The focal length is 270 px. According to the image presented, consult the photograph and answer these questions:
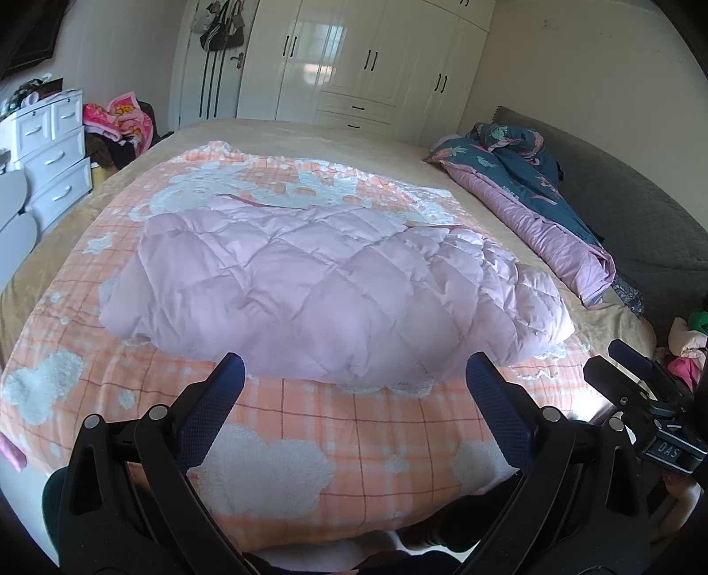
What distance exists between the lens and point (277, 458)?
20.2 centimetres

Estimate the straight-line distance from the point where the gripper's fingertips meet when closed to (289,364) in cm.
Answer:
10.2

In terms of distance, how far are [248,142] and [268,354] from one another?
1.041 metres

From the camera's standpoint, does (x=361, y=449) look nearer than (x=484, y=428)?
Yes

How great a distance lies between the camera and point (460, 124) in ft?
8.502

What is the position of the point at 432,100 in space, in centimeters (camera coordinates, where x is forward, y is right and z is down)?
(237.4, 85.2, -195.6)

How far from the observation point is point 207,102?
2.314 metres

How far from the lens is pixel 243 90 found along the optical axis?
1.979 metres

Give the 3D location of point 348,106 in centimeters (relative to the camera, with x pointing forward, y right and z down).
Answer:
(232.7, -4.9, -175.1)

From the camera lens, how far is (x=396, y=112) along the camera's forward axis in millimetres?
2433

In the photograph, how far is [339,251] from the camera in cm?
27.5

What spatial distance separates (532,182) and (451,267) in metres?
1.076

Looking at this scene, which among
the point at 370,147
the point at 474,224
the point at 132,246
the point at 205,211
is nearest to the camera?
the point at 205,211

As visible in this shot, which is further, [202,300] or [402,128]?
[402,128]

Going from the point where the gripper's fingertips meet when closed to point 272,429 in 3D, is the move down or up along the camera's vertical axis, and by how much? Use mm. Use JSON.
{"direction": "down", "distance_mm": 104}

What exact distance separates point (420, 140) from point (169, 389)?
10.278ft

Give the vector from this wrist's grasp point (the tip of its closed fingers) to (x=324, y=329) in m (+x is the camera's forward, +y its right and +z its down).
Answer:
(0.085, -0.024, 0.004)

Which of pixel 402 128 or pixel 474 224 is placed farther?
pixel 402 128

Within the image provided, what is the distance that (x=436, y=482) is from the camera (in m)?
0.220

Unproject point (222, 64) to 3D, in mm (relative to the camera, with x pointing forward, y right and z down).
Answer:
(2033, -1452, -2407)

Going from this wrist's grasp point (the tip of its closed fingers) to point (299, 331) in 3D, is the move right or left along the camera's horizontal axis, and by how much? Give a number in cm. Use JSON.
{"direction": "left", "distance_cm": 4.2}

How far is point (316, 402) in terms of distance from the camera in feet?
0.839

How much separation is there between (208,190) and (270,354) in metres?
0.513

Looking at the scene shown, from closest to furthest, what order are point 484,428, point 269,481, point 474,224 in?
point 269,481 → point 484,428 → point 474,224

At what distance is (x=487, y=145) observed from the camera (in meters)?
1.257

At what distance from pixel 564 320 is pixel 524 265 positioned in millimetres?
123

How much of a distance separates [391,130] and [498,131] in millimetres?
1672
